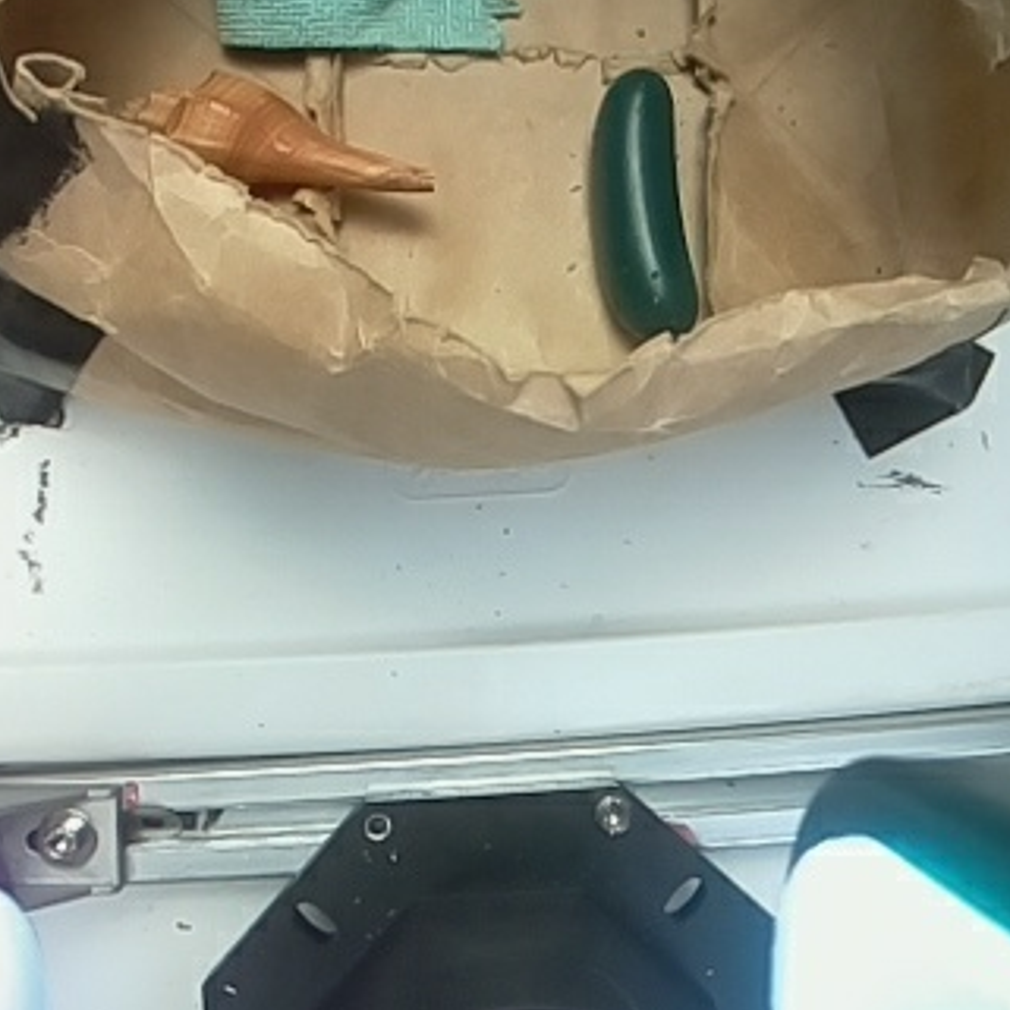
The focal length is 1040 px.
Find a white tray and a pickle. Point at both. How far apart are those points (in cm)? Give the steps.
White tray: at (514, 637), depth ≈ 27.8 cm
Pickle: at (646, 199), depth ≈ 26.7 cm
Difference in the image plane ≈ 11.9 cm
Depth difference = 27.8 - 26.7 = 1.1 cm
Total distance = √(difference in the image plane² + depth difference²) = √(11.9² + 1.1²) = 12.0 cm
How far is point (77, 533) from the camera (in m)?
0.283
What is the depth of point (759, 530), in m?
0.278
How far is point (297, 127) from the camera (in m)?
0.264
